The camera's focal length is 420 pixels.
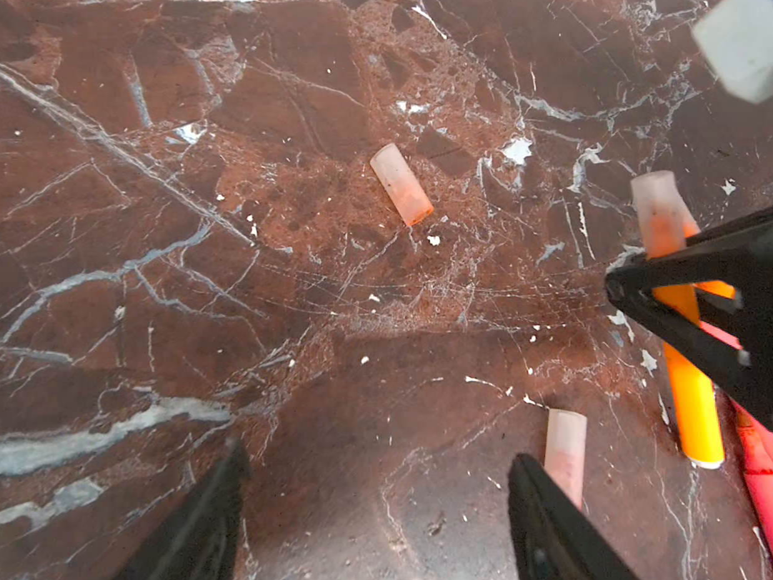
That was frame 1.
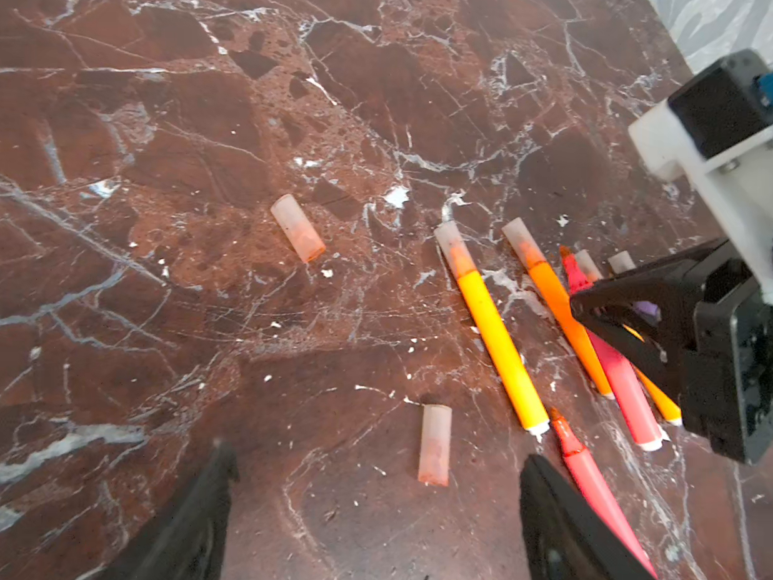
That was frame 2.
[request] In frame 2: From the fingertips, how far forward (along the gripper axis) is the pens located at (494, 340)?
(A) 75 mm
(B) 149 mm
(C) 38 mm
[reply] B
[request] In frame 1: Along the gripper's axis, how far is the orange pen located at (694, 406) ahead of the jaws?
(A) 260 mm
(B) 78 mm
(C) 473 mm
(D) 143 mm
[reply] B
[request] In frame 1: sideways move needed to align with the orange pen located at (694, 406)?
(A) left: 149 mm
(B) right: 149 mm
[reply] B
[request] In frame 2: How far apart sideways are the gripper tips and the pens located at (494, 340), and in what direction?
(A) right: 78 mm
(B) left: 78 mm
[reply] A
